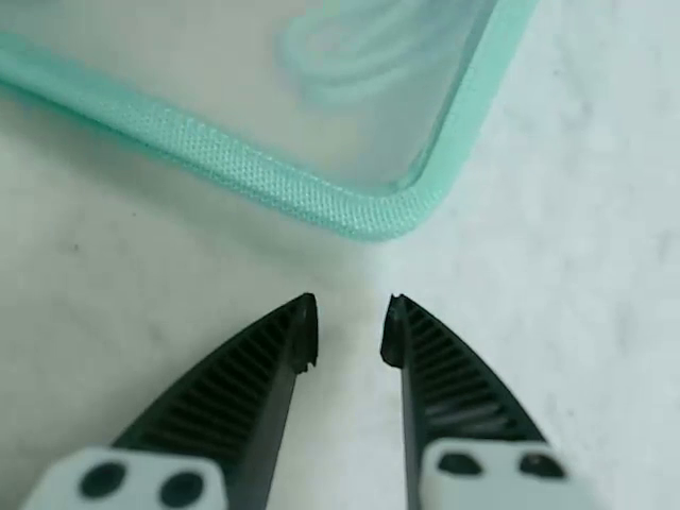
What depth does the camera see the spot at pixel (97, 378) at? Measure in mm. 157
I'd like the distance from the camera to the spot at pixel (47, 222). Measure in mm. 159
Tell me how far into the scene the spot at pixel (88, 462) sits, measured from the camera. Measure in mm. 80
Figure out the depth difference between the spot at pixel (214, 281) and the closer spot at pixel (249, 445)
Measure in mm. 73
